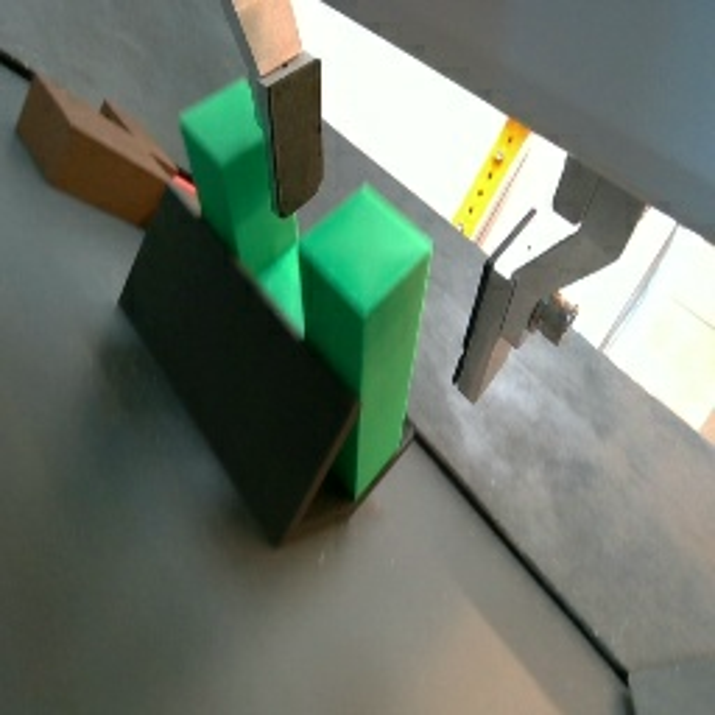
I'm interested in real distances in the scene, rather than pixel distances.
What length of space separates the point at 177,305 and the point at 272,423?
2.43 inches

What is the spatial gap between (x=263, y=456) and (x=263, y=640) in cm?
5.0

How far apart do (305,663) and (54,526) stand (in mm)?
71

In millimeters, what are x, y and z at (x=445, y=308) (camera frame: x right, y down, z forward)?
(97, -39, 441)

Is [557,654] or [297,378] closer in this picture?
[297,378]

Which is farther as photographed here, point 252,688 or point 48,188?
point 48,188

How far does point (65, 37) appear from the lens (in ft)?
1.27

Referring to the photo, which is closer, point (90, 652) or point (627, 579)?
point (90, 652)

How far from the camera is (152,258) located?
0.630 feet

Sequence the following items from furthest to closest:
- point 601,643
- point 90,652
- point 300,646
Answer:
point 601,643, point 300,646, point 90,652

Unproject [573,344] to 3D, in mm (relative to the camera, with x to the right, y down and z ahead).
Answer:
(222, -12, 430)

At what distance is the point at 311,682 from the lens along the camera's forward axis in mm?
121

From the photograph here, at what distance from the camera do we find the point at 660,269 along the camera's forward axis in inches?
18.66

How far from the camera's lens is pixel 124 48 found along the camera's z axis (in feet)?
1.44

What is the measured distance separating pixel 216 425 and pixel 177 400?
2.1 cm

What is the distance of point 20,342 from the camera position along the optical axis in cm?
14.0

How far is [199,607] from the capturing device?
0.11 metres

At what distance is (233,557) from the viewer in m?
0.14

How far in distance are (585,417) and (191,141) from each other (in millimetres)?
367

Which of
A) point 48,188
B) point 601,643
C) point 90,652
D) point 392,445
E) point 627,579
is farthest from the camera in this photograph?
point 627,579

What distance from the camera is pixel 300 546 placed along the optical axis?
0.533ft

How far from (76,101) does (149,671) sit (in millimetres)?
286

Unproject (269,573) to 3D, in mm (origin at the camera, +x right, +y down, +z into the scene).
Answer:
(-26, 52, 141)
